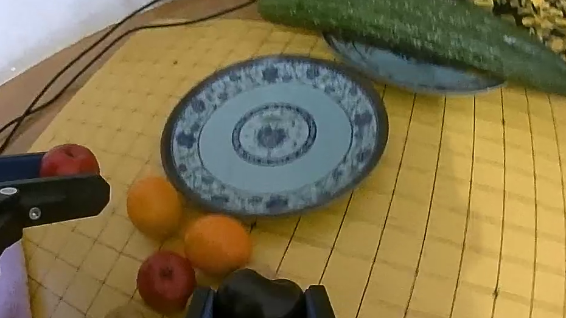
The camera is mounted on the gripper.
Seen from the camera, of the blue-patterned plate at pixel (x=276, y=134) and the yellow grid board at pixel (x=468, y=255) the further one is the blue-patterned plate.
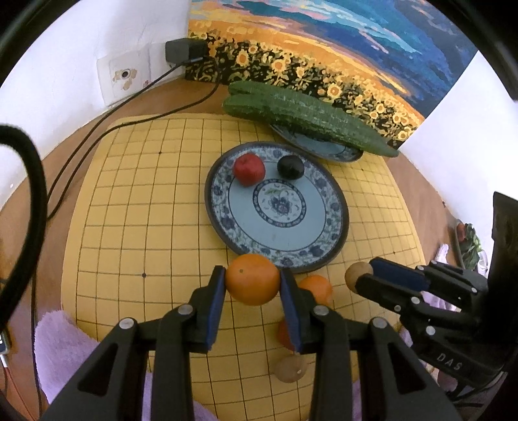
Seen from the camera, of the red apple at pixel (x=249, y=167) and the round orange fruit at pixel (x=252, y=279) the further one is the red apple.
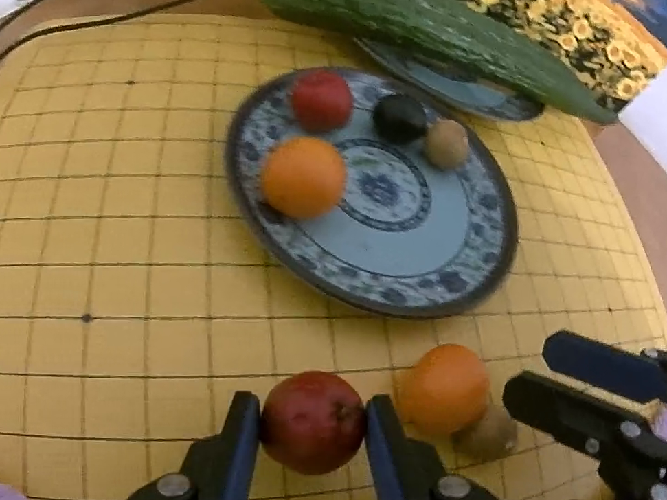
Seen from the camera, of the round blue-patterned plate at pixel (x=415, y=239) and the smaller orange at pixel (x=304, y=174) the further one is the round blue-patterned plate.
